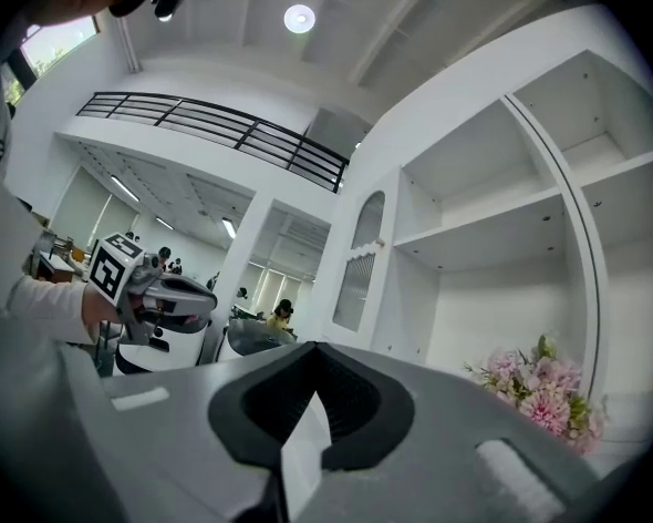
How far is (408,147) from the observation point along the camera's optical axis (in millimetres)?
912

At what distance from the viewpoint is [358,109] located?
2.601 meters

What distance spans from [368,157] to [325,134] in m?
2.171

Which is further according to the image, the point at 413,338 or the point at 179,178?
the point at 179,178

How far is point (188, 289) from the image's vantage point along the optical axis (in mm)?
225

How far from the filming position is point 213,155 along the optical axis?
5.126ft

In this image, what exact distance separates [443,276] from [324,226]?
1.739 meters

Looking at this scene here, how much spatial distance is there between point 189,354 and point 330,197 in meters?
2.098

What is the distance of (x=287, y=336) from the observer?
1146mm

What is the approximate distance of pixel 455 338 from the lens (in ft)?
1.284

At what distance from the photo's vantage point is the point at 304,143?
7.524 ft

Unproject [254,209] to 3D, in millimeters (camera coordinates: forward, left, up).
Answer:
(1677, 781, 561)

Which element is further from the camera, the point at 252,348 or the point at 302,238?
the point at 302,238

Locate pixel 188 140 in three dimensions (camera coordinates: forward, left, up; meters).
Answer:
(1.437, 1.703, 1.535)

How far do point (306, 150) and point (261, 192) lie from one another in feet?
3.617

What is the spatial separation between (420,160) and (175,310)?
733 millimetres

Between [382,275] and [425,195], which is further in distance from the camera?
[425,195]

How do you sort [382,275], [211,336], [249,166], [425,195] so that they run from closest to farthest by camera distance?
[382,275] → [425,195] → [211,336] → [249,166]

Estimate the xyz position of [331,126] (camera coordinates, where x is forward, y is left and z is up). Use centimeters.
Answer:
(293.6, -13.1, 278.8)

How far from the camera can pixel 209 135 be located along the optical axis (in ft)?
5.610

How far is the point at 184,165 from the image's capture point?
144.7 centimetres

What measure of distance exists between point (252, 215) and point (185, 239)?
4.785 meters

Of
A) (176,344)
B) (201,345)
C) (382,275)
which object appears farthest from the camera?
(201,345)
